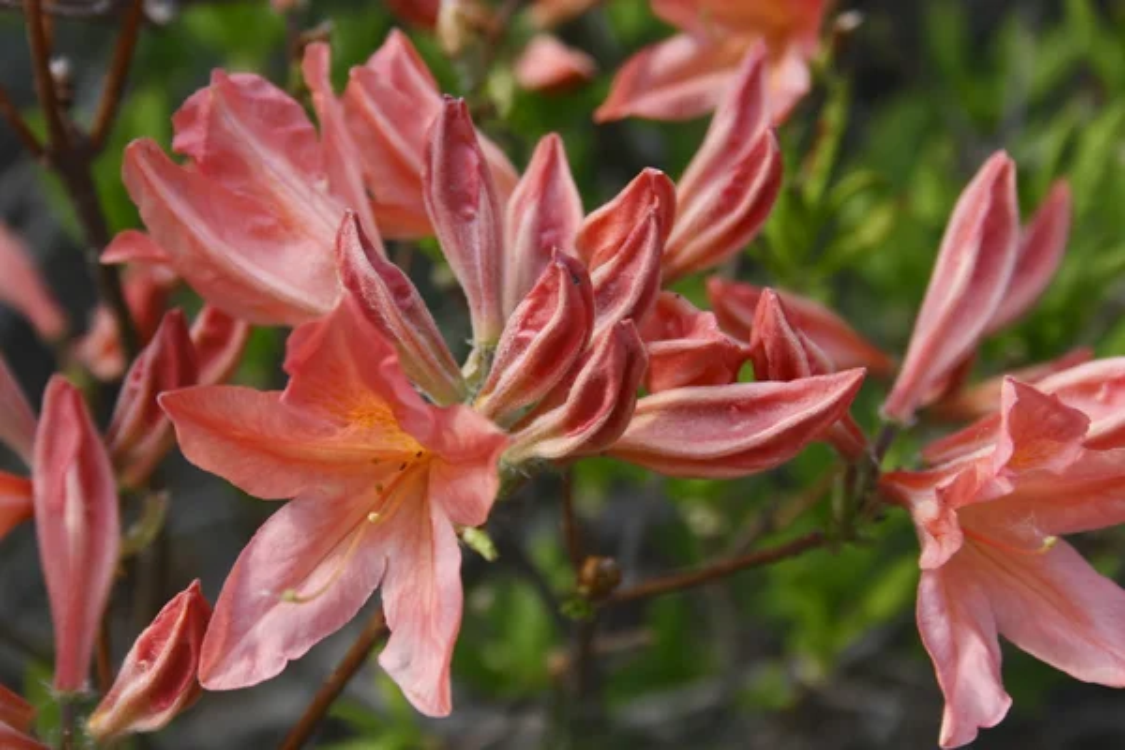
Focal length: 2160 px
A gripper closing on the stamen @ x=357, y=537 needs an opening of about 0.1cm.
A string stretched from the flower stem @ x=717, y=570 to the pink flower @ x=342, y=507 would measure 5.9cm.
